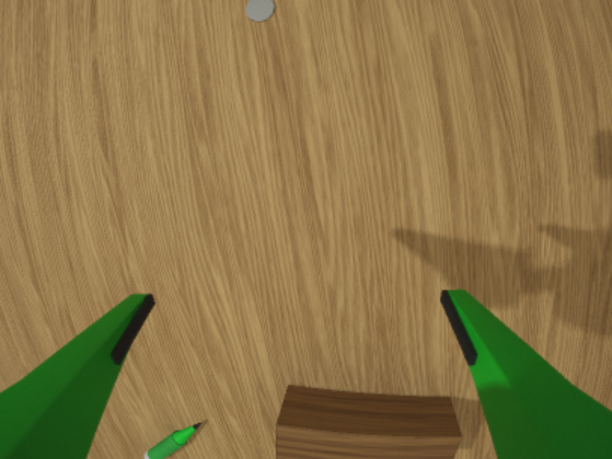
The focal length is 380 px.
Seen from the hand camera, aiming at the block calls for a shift down.
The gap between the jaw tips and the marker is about 28.3 cm.
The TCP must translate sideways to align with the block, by 3.9 cm right.
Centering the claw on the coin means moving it 3.2 cm left and 10.5 cm up.
